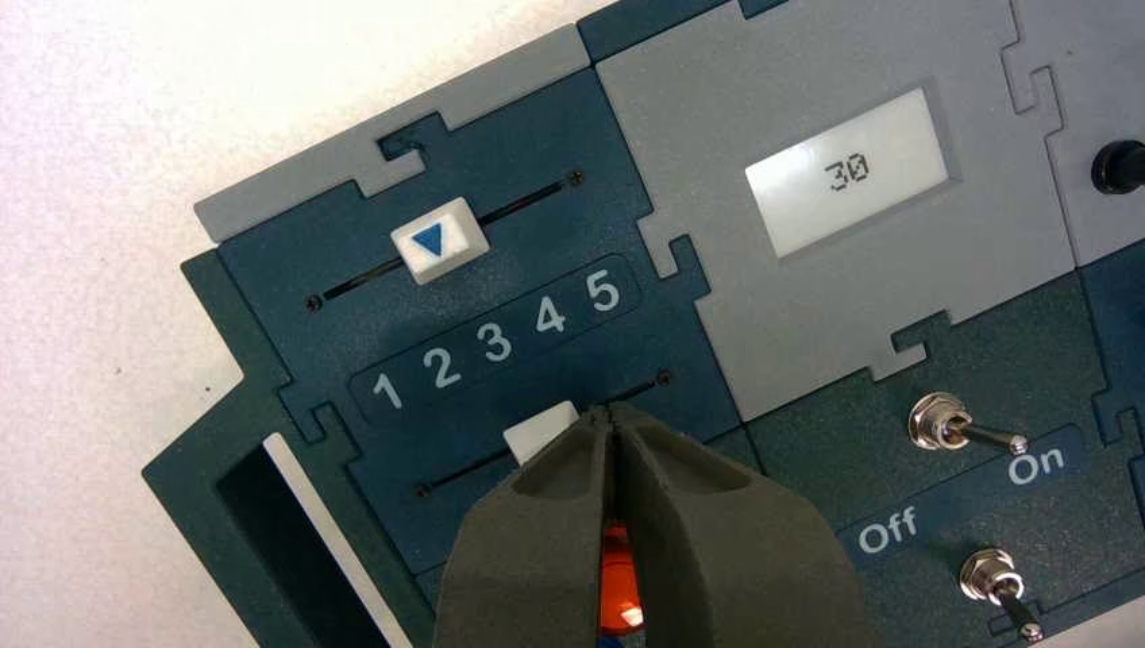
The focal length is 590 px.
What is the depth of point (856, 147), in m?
0.15
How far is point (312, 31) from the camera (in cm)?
14.6
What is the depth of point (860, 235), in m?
0.15
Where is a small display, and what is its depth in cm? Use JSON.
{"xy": [832, 181], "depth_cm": 14.7}
